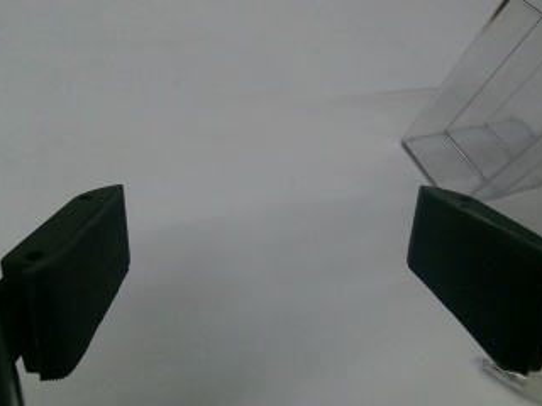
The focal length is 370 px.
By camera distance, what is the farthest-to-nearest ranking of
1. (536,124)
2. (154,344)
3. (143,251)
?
(536,124), (143,251), (154,344)

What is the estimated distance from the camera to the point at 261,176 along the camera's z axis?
217 mm

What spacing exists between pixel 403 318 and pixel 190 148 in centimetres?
14.8

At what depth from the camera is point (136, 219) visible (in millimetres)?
182

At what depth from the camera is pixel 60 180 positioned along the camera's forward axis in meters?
0.18

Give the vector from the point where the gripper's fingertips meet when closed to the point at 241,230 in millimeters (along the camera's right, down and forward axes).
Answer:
(-18, 13, 81)

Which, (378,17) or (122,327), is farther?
(378,17)

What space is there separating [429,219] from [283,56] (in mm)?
227

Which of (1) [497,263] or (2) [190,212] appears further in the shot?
(2) [190,212]

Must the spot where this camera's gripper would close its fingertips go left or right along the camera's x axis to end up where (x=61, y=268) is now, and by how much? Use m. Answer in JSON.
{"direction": "left", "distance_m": 0.041}

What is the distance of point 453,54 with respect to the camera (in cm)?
35.6

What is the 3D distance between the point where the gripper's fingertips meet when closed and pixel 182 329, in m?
0.08

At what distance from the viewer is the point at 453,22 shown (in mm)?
392

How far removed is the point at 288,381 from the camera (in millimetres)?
157

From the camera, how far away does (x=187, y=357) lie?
0.15m

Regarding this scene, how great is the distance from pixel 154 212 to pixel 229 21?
0.20 m

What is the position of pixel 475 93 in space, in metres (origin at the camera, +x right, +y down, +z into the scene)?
(0.114, -0.061, 0.213)

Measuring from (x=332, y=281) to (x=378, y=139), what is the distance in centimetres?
11.8

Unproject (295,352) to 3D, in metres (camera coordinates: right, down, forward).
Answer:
(0.011, 0.067, 0.164)

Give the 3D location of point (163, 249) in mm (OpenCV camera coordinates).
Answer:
(-53, 23, 176)

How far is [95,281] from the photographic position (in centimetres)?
7.8

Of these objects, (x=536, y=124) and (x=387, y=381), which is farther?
(x=536, y=124)

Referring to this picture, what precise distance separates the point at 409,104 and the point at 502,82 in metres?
0.10

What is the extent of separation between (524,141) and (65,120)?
10.04 inches

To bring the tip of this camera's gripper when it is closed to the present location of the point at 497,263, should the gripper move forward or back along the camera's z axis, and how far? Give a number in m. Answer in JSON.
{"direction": "back", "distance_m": 0.029}

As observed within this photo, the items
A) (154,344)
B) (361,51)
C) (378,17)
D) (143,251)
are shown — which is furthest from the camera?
(378,17)

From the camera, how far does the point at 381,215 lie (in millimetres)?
222
